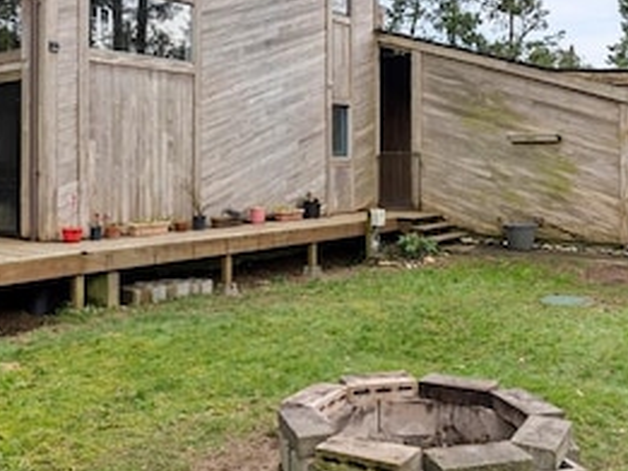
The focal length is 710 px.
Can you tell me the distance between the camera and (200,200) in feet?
30.6

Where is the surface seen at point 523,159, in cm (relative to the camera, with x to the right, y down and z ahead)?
(331, -124, 1122)

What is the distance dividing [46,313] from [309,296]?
8.74 ft

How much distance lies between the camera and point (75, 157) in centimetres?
787

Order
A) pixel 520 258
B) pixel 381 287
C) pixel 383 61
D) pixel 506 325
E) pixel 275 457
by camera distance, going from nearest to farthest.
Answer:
1. pixel 275 457
2. pixel 506 325
3. pixel 381 287
4. pixel 520 258
5. pixel 383 61

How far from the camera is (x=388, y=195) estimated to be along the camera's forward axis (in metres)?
13.1

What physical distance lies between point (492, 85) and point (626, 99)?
2071mm

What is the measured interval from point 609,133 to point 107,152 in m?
7.17

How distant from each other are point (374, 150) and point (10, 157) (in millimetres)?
5979

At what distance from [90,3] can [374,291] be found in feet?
15.0

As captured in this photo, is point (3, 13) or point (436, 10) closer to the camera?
point (3, 13)

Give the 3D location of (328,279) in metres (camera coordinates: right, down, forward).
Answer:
(0.18, 0.51, 8.96)

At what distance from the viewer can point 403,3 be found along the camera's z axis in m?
23.7

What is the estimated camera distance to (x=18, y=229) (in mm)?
8150

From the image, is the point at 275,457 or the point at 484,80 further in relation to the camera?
the point at 484,80

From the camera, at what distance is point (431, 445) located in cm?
339

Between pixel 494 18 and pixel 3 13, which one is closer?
pixel 3 13

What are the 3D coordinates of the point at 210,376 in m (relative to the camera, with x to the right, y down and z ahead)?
(-0.69, 0.91, 4.86)

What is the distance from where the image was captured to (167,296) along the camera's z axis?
7.71 m

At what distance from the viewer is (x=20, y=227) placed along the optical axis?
26.4 feet

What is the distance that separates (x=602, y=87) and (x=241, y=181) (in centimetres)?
550

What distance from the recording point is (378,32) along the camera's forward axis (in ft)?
39.5

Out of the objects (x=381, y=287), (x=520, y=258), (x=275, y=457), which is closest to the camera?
(x=275, y=457)
